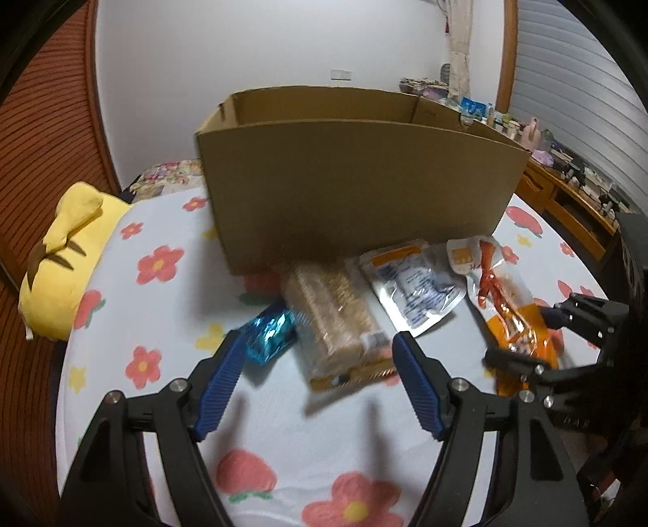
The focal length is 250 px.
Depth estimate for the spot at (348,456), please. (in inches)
I'd say 4.4 inches.
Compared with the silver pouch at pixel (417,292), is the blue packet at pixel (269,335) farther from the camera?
no
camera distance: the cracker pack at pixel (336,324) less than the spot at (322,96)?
yes
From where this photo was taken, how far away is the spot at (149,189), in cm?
Maybe 83.8 centimeters.
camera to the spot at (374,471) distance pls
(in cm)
The depth is 10.4 centimeters.
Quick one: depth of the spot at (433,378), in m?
Somewhere near 0.078 meters.
